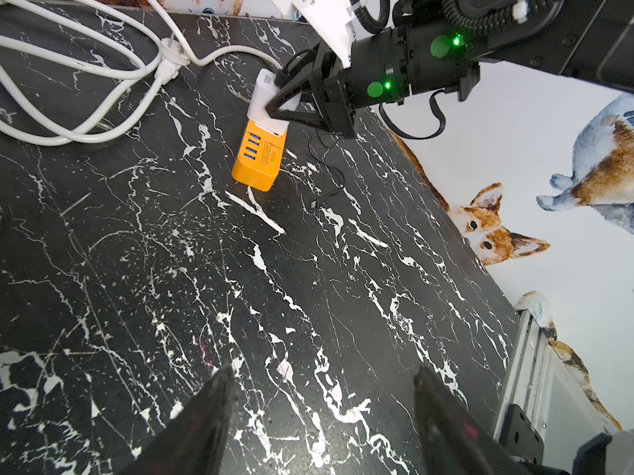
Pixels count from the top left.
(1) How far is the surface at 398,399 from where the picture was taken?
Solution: 12.3in.
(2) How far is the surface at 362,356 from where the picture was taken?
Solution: 12.2in.
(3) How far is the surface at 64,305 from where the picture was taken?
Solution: 8.2in.
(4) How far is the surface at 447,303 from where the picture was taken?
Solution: 16.4in.
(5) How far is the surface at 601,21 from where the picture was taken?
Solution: 5.8in.
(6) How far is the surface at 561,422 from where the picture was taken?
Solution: 17.3in.
